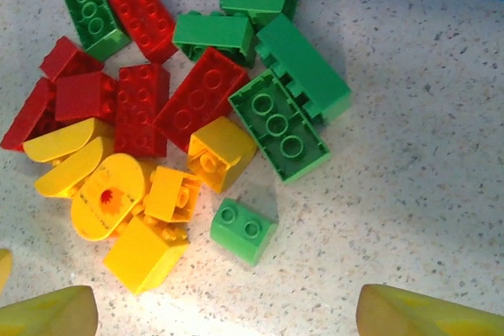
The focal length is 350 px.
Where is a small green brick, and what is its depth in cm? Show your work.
Position in the image: (244, 232)
Edges: (215, 216), (266, 245)
Size in pixels = sqrt((266 - 215)**2 + (245 - 216)**2) = 59 px
Physical size ~ 3.4 cm
Depth = focal length * physical size / size in pixels = 350 * 3.4 / 59 = 20.2 cm
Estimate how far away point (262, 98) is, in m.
0.216
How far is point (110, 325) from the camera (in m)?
0.250
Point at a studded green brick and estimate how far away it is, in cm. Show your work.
Position in the image: (287, 140)
Edges: (248, 84), (309, 170)
Size in pixels = sqrt((309 - 248)**2 + (170 - 84)**2) = 105 px
Physical size ~ 6.5 cm
Depth = focal length * physical size / size in pixels = 350 * 6.5 / 105 = 21.7 cm
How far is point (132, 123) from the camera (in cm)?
23.9
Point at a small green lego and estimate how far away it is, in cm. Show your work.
Position in the image: (317, 88)
Edges: (266, 27), (339, 114)
Size in pixels = sqrt((339 - 266)**2 + (114 - 27)**2) = 114 px
Physical size ~ 6.7 cm
Depth = focal length * physical size / size in pixels = 350 * 6.7 / 114 = 20.6 cm
